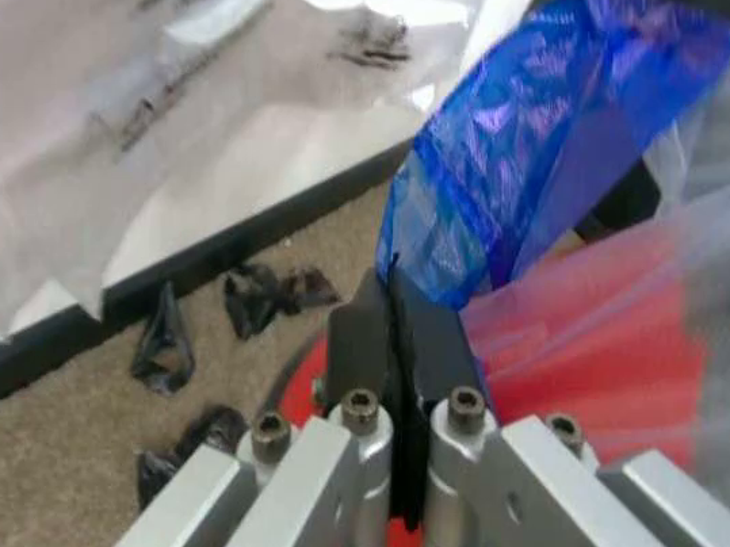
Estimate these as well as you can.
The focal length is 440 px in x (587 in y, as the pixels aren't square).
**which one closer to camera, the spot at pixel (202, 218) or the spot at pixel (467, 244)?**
Going with the spot at pixel (467, 244).

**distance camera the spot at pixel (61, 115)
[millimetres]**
I'd say 154 mm.

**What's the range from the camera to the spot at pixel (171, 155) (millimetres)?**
Looks like 239 mm.

